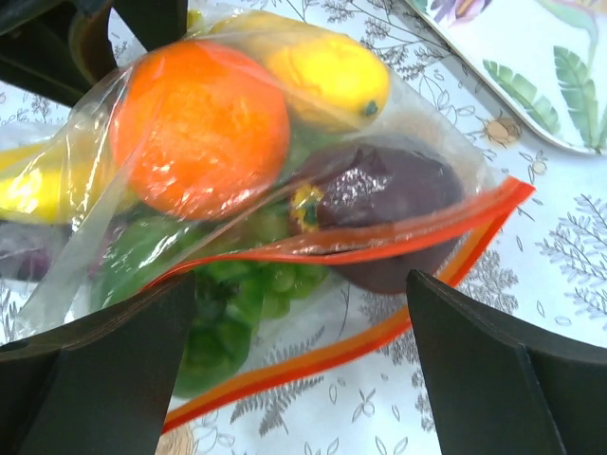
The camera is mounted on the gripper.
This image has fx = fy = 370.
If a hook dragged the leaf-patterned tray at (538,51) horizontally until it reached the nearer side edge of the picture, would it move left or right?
right
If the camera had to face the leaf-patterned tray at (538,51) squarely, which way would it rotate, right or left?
right
